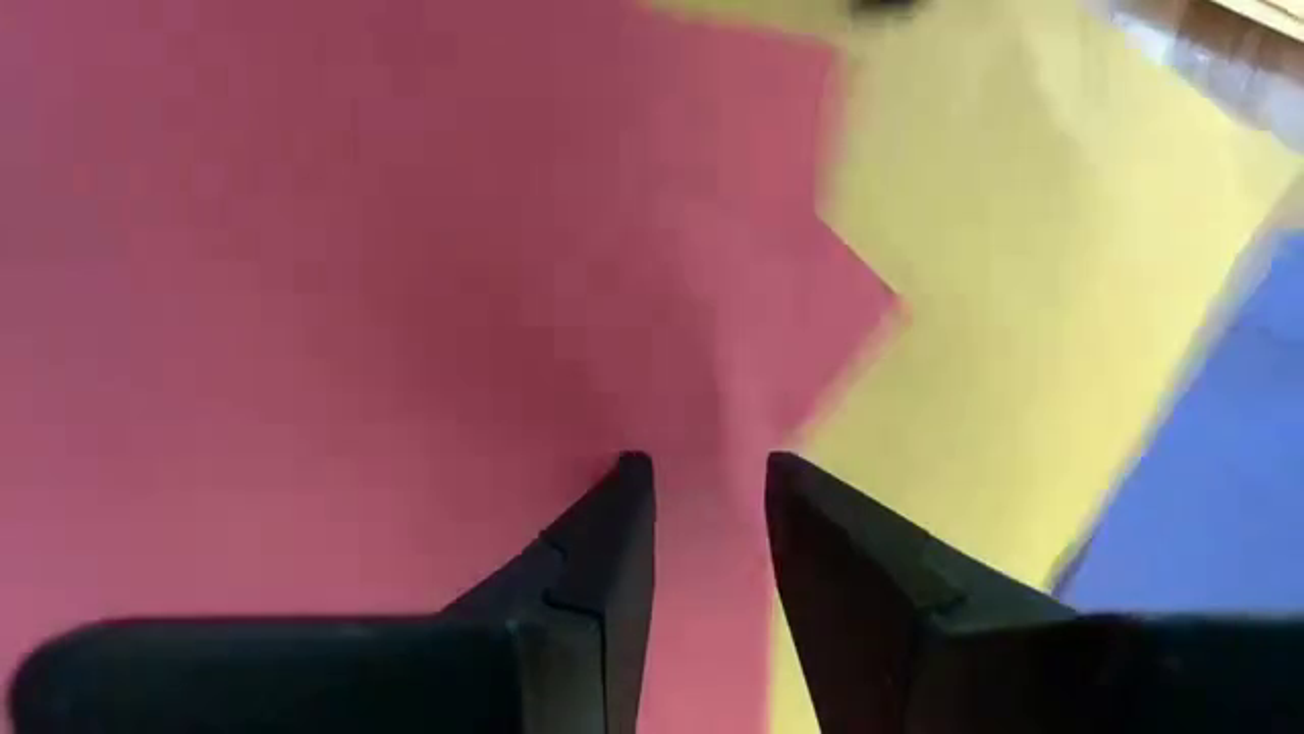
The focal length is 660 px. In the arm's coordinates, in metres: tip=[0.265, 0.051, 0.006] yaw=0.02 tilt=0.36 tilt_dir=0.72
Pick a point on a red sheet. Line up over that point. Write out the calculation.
Red sheet: at (712, 398)
Going straight down, the gripper lands at: (703, 477)
Error right in the image: about 0.001 m
Error up in the image: about 0.015 m
Image right, in the arm's axes = (cos(yaw), sin(yaw)) = (cos(0.02), sin(0.02)) = (1.000, 0.020)
Image up, in the arm's axes = (-sin(yaw), cos(yaw)) = (-0.020, 1.000)
Move = error right * image right + error up * image up = 0.001 * (1.000, 0.020) + 0.015 * (-0.020, 1.000) = (0.001, 0.015) m
Target = tip + move = (0.265, 0.051) + (0.001, 0.015) = (0.266, 0.066) m
Distance to move = sqrt(0.001^2 + 0.015^2) = 0.015 m
Lined up before the move (within 0.02 m)? 0.015 < 0.02, so yes
